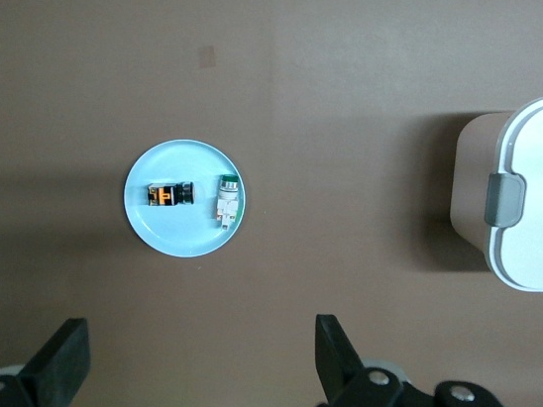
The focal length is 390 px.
The real width of the pale blue plate is roughly 0.187 m.
From the viewpoint of this photo, the pale blue plate is 0.615 m away.
Looking at the orange switch and the large white box, the one further back is the orange switch.
The small white-and-green component sits 0.571 m from the camera.
